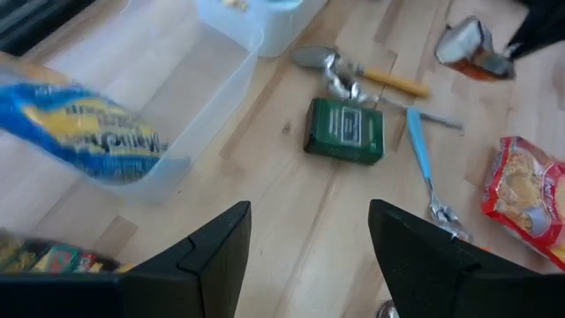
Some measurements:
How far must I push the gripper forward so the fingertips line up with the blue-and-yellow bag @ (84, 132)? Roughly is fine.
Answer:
8cm
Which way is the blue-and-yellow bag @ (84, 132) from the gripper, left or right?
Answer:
Left
